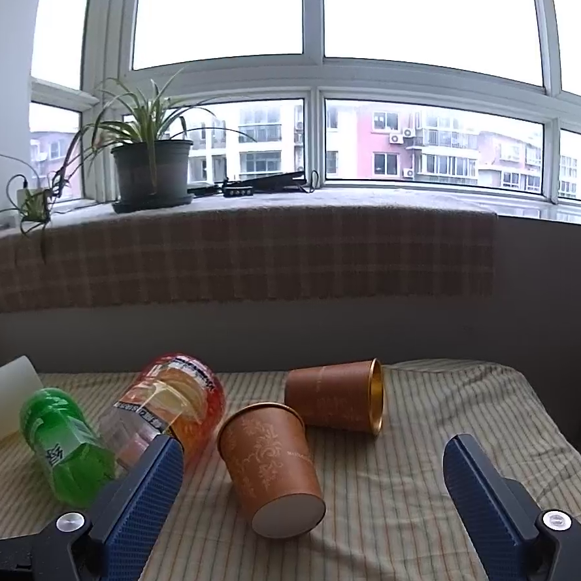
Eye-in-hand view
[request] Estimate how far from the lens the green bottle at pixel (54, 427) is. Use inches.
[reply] About 10.8 inches from the camera.
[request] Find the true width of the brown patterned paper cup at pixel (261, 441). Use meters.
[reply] Best guess: 0.056 meters.
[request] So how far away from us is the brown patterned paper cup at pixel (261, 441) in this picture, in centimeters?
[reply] About 26.7 centimeters.
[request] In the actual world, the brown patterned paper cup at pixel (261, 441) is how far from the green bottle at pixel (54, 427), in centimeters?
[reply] Roughly 17.7 centimeters.
